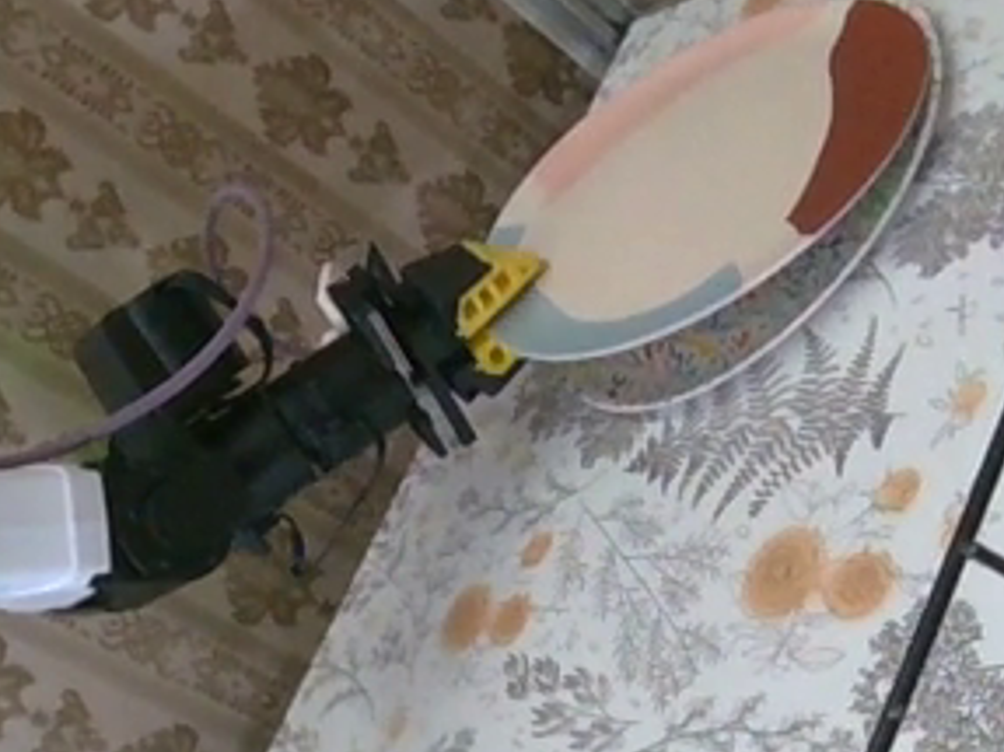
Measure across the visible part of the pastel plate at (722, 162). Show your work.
Real size: about 24.6 cm
Opposite edges: (501, 319), (924, 28)
Apparent size = sqrt((924 - 501)^2 + (319 - 28)^2) = 513 px
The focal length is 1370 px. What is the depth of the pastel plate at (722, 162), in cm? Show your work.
Depth = focal length * real size / apparent size = 1370 * 24.6 / 513 = 65.7 cm
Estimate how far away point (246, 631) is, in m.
0.89
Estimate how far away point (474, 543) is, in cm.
74.6
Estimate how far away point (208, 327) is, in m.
0.66
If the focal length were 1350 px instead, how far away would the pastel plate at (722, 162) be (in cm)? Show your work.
Depth = focal length * real size / apparent size = 1350 * 24.6 / 513 = 64.7 cm
